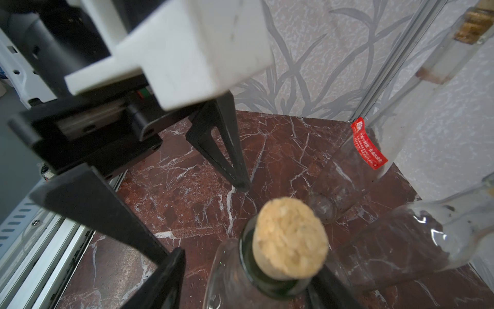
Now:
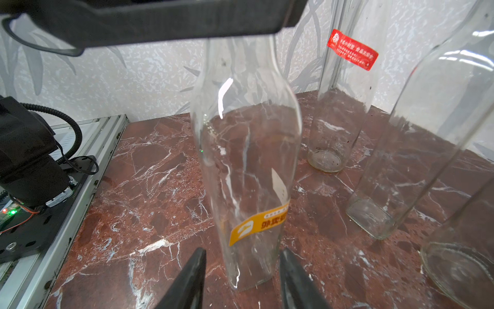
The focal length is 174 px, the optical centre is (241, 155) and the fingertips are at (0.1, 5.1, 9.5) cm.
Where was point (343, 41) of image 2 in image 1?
[362, 135]
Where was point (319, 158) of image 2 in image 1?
[315, 204]
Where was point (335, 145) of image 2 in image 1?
[335, 196]
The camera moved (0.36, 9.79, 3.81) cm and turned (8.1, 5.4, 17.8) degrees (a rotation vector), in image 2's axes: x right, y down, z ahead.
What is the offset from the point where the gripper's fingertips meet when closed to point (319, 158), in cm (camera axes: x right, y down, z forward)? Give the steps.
Same point in image 1: (315, 204)
Lens distortion: small
With the camera's turn undone = (315, 204) rotated by (-8.1, -5.4, -17.8) degrees = (314, 206)
Disparity in y = 206 - 158 = 48 px
Pixels from centre = 206 - 155 = 51 px
Depth = (focal length * move down - pixels from centre * move ahead) / disparity = (174 * 9.79 - 51 * 3.81) / 48 = (1703.46 - 194.31) / 48 = 1509.15 / 48 = 31.4 cm
Right of the camera = (x - centre x) * depth / focal length = (319 - 241) * 31.4 / 174 = 14.1 cm
Down from the camera = (y - centre y) * depth / focal length = (158 - 155) * 31.4 / 174 = 0.5 cm
Offset = (right, down, depth) - fingertips = (14.1, 0.5, 31.4) - (0.1, 5.1, 9.5) = (14.0, -4.6, 21.9) cm
Between the fingers? no
